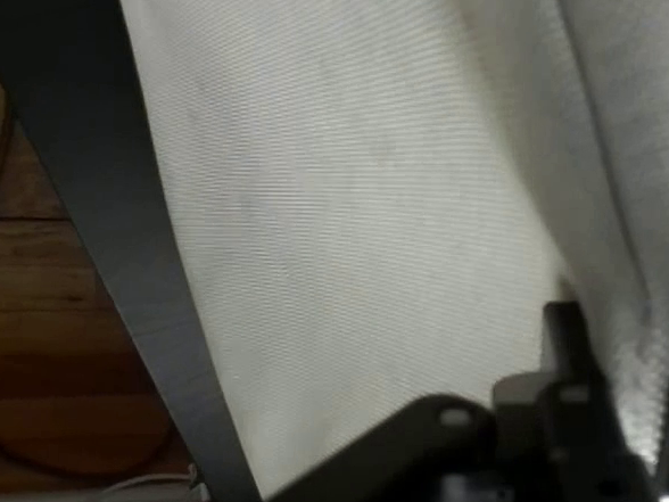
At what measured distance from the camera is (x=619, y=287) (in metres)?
0.143

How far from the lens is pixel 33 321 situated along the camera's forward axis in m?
0.996

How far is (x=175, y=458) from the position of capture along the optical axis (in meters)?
1.059

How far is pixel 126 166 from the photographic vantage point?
0.540 meters

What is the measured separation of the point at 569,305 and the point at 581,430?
51 millimetres

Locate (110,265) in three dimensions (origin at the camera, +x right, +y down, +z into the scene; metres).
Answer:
(-0.139, 0.010, 0.551)

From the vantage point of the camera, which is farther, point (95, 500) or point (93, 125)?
point (95, 500)

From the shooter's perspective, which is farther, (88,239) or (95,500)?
(95,500)

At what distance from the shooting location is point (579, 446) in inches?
4.08

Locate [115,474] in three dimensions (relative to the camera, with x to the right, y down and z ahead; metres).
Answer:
(-0.261, 0.271, 1.049)

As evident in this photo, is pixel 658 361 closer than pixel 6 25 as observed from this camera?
Yes

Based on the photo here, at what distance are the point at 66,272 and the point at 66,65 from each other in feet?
1.668

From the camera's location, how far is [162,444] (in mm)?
1053

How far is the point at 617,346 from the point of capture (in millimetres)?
142

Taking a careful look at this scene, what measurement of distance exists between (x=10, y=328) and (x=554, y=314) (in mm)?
930

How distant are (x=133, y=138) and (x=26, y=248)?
49.4cm

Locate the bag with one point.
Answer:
[363,170]

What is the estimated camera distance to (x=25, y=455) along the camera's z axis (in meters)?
1.025
